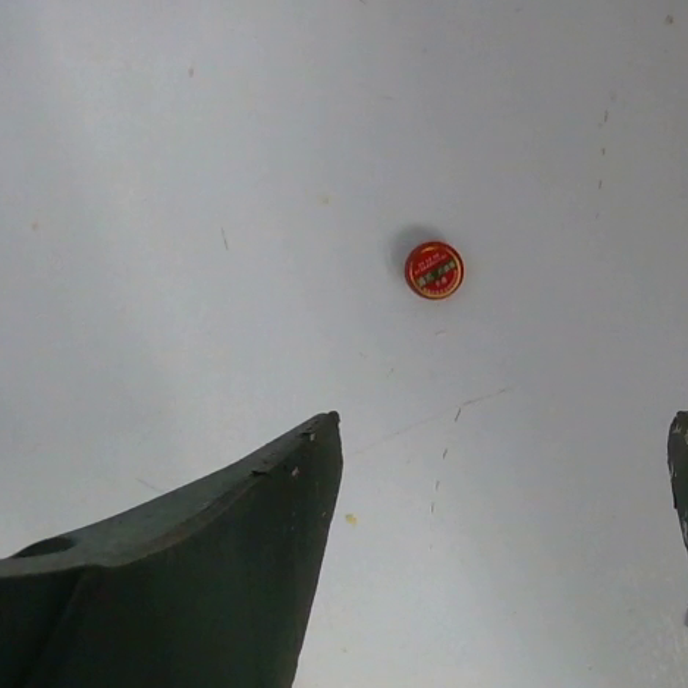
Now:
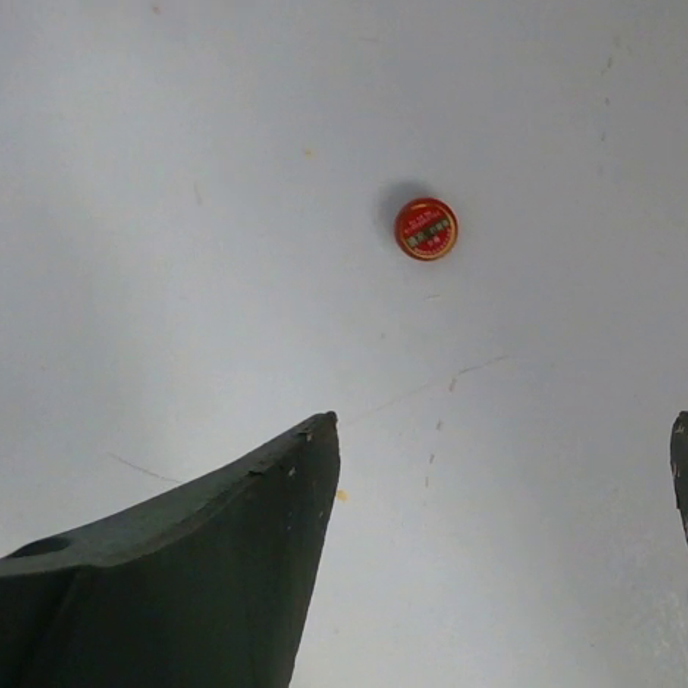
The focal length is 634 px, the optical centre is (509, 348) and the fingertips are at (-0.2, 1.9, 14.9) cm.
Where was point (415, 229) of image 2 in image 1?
[424, 270]
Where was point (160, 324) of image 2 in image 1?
[180, 355]
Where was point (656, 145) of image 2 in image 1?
[650, 192]
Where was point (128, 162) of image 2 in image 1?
[156, 204]
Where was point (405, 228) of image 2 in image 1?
[415, 269]
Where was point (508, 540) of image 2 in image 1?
[510, 564]
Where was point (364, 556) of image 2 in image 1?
[371, 577]
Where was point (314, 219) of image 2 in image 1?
[330, 260]
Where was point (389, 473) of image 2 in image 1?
[396, 498]
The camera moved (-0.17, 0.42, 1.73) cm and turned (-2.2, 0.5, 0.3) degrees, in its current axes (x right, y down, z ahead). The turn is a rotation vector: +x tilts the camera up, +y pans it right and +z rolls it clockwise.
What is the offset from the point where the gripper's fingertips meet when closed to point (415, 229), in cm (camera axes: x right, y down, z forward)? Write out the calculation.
In image 1: (424, 270)
Lens distortion: small
Without the rotation = (424, 270) rotated by (2.2, -0.5, -0.3) degrees = (417, 246)
Shift in y = 246 - 229 = 17 px
Pixels from centre = 246 - 348 = -102 px
Depth = (focal length · move down - pixels from centre · move ahead) / shift = (634 · 0.42 - (-102) · 1.73) / 17 = (266.28 - (-176.46)) / 17 = 442.74 / 17 = 26.0 cm
Right of the camera = (x - centre x) · depth / focal length = (415 - 509) · 26.0 / 634 = -3.9 cm
Down from the camera = (y - centre y) · depth / focal length = (229 - 348) · 26.0 / 634 = -4.9 cm
Offset = (right, down, depth) - fingertips = (-3.9, -4.9, 26.0) - (-0.2, 1.9, 14.9) = (-3.7, -6.8, 11.1) cm
Would the fingertips close on that exact spot? no
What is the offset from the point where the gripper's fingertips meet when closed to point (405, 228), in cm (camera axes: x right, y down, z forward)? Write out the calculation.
In image 1: (415, 269)
Lens distortion: small
Without the rotation = (415, 269) rotated by (2.2, -0.5, -0.3) degrees = (408, 245)
Shift in y = 245 - 228 = 17 px
Pixels from centre = 245 - 348 = -103 px
Depth = (focal length · move down - pixels from centre · move ahead) / shift = (634 · 0.42 - (-103) · 1.73) / 17 = (266.28 - (-178.19)) / 17 = 444.47 / 17 = 26.1 cm
Right of the camera = (x - centre x) · depth / focal length = (405 - 509) · 26.1 / 634 = -4.3 cm
Down from the camera = (y - centre y) · depth / focal length = (228 - 348) · 26.1 / 634 = -4.9 cm
Offset = (right, down, depth) - fingertips = (-4.3, -4.9, 26.1) - (-0.2, 1.9, 14.9) = (-4.1, -6.8, 11.2) cm
Would the fingertips close on that exact spot? no
